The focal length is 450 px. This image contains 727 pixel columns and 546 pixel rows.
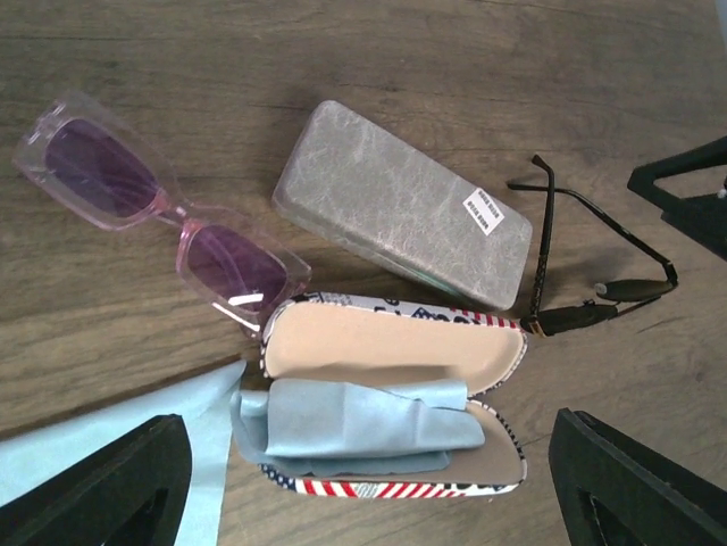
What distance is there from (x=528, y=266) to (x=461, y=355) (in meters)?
0.100

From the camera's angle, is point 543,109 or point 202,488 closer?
point 202,488

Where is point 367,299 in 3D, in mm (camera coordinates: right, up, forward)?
(0, -12, 232)

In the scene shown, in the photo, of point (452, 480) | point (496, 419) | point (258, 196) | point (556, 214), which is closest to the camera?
point (452, 480)

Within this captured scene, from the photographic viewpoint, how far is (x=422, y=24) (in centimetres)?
32.0

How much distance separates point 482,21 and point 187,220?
0.277 metres

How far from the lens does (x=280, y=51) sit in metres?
0.273

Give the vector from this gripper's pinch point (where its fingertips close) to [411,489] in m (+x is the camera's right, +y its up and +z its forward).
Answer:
(0.021, -0.072, 0.127)

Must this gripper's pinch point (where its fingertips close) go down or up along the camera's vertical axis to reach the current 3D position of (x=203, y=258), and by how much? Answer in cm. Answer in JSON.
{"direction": "up", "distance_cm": 4.4}

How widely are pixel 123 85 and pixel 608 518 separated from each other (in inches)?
10.81

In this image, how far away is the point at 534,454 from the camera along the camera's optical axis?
31.7cm

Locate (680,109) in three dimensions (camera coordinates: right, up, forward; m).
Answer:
(0.313, 0.167, 0.440)

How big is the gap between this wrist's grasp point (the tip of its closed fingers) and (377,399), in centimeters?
15.9

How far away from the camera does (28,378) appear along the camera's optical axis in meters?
0.204

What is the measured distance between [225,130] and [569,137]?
0.277 m

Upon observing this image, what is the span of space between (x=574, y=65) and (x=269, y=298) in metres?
0.336

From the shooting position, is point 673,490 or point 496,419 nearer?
point 673,490

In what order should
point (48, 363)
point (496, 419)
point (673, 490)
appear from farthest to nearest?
point (496, 419), point (48, 363), point (673, 490)

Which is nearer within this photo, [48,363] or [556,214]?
[48,363]

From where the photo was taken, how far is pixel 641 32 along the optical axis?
0.427m

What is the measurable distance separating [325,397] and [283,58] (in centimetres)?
20.5

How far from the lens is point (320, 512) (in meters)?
0.251

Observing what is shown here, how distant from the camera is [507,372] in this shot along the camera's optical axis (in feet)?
0.926

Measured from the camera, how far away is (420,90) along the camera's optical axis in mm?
313

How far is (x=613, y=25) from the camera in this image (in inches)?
16.23

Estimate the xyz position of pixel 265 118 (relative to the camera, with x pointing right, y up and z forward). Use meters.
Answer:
(-0.061, 0.094, 0.265)

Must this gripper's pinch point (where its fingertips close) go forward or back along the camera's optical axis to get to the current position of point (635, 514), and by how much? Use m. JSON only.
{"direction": "back", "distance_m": 0.029}
